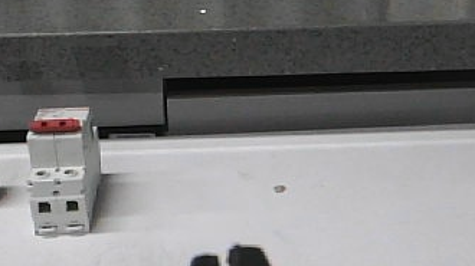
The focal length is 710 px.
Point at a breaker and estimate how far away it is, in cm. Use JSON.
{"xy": [64, 151], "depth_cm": 44.8}
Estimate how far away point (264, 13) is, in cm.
57.0
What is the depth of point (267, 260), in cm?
10.8
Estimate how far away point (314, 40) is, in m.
0.54
